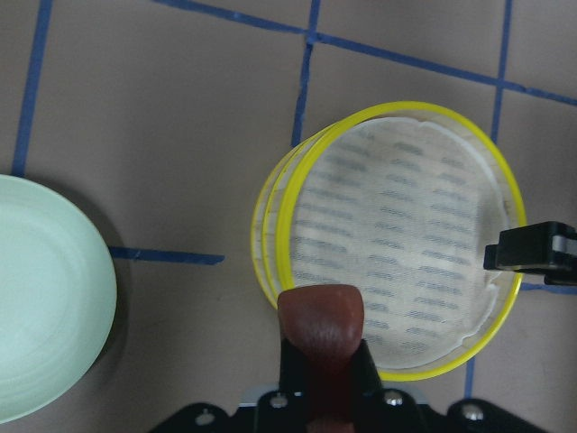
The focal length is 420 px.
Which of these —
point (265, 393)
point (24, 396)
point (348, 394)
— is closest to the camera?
point (265, 393)

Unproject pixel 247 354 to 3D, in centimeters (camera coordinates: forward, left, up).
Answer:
(41.7, 4.3, -13.6)

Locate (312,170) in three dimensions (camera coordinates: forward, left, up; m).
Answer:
(0.336, -0.017, 0.039)

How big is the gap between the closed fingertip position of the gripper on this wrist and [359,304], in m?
0.03

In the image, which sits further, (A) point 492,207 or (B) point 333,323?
(A) point 492,207

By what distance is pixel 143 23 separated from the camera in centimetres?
39.1

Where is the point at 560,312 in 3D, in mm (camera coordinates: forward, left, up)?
(526, -340, -119)

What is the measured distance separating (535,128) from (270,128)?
0.34 metres

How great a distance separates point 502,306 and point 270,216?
0.703 ft

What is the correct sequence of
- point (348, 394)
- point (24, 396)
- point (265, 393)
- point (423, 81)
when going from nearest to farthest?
point (265, 393) → point (348, 394) → point (24, 396) → point (423, 81)

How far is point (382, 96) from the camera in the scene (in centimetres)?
45.9

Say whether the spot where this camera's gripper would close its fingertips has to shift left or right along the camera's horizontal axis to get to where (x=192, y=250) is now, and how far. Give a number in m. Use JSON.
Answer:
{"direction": "left", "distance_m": 0.107}

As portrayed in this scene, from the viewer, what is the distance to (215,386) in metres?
0.41

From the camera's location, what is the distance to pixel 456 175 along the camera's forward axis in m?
0.38

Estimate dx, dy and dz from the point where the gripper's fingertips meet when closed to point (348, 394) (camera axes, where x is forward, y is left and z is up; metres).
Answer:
(-0.013, -0.008, -0.005)

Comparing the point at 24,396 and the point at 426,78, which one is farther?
the point at 426,78

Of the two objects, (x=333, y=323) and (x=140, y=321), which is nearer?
(x=333, y=323)

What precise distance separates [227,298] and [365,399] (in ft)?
0.99

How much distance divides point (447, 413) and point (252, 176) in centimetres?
33.1

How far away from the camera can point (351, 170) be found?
1.147 feet

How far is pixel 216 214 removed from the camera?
16.09 inches

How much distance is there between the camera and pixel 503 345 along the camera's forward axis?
0.50m

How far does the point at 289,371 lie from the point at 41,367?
32.2 centimetres

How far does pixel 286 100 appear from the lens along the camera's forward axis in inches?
16.87

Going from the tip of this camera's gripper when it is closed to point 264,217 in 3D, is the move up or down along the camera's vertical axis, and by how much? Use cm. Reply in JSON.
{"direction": "up", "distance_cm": 5.8}

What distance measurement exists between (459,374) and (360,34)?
1.312 ft

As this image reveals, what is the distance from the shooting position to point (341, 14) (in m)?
0.45
